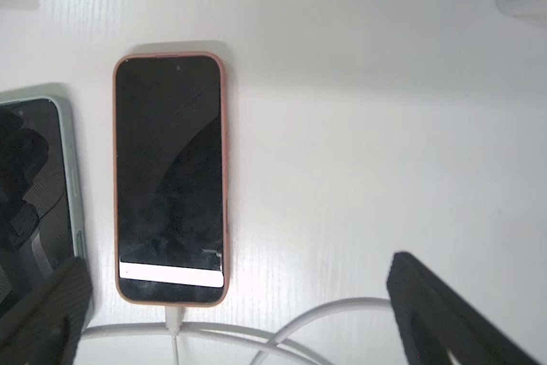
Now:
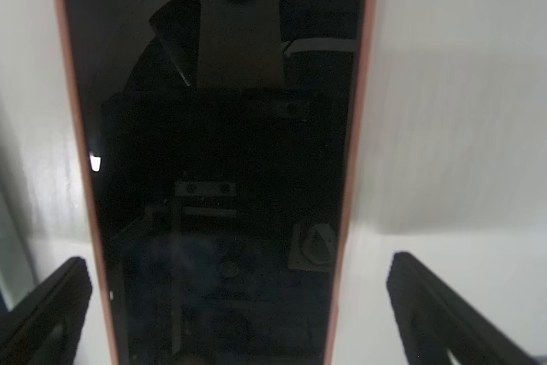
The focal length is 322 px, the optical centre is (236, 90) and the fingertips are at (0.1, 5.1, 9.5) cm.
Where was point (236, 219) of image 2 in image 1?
[177, 185]
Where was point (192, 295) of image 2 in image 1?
[157, 230]
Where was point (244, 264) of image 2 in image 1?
[180, 211]
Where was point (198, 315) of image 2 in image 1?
[159, 244]
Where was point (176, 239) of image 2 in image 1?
[150, 196]
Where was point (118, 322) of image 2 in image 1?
[120, 252]
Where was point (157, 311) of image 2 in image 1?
[140, 240]
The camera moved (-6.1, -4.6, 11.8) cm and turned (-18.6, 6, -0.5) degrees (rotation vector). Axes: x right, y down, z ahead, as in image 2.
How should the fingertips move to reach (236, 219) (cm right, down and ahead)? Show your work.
In image 1: (177, 185)
Lens distortion: small
With the camera's turn undone = (177, 185) rotated by (18.6, -6, 0.5) degrees = (144, 78)
Disparity in y = 78 - 219 = -141 px
Pixels from centre = 78 - 90 = -12 px
Depth = (focal length · move down - pixels from centre · move ahead) / disparity = (322 · (-4.6) - (-12) · 11.8) / (-141) = (-1481.2 - (-141.6)) / (-141) = -1339.6 / (-141) = 9.5 cm
Right of the camera ≈ 0.0 cm
Down from the camera ≈ 3.6 cm
From the fingertips = (right, down, depth) - fingertips = (0.0, 3.6, 9.5) - (0.1, 5.1, 9.5) = (-0.1, -1.5, 0.0) cm
Between the fingers? maybe
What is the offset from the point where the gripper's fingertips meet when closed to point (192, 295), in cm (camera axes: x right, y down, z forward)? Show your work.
In image 1: (157, 230)
Lens distortion: small
With the camera's turn undone = (157, 230) rotated by (18.6, -6, 0.5) degrees = (127, 119)
Disparity in y = 119 - 295 = -176 px
Pixels from centre = 119 - 90 = 29 px
Depth = (focal length · move down - pixels from centre · move ahead) / disparity = (322 · (-4.6) - 29 · 11.8) / (-176) = (-1481.2 - 342.2) / (-176) = -1823.4 / (-176) = 10.4 cm
Right of the camera ≈ -1.4 cm
Down from the camera ≈ 6.2 cm
From the fingertips = (right, down, depth) - fingertips = (-1.4, 6.2, 10.4) - (0.1, 5.1, 9.5) = (-1.5, 1.1, 0.9) cm
Between the fingers? maybe
